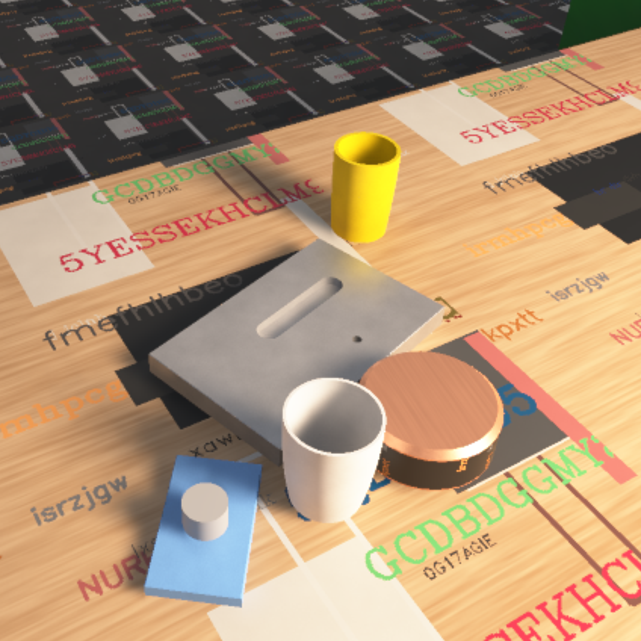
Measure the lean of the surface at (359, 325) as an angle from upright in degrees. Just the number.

90

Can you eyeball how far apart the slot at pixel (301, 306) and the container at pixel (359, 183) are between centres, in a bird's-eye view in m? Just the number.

0.13

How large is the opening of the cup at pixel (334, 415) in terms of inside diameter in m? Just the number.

0.05

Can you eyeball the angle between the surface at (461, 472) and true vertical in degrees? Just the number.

0

